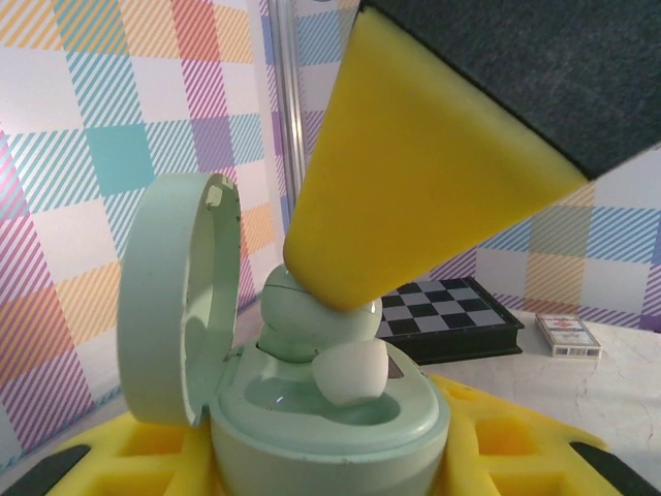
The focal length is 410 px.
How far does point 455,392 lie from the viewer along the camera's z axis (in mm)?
74

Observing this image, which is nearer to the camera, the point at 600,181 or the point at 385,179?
the point at 385,179

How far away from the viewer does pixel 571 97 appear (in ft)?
0.149

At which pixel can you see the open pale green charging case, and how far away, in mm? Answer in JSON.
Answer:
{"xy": [331, 429], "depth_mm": 52}

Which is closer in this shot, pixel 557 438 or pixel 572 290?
pixel 557 438

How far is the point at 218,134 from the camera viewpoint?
0.704m

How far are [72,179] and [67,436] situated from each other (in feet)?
1.018

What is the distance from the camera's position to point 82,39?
489 mm

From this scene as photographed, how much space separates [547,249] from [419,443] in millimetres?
747

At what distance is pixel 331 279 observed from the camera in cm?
6.1

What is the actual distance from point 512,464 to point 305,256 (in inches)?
1.61

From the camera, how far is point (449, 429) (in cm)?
6.3

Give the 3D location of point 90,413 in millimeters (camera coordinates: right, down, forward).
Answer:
(-314, 221, 539)

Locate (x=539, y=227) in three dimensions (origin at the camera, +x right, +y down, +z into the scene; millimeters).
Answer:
(371, -37, 695)

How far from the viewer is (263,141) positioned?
0.812m

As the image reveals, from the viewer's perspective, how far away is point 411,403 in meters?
0.060

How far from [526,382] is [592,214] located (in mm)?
322

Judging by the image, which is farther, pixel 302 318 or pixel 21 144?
pixel 21 144
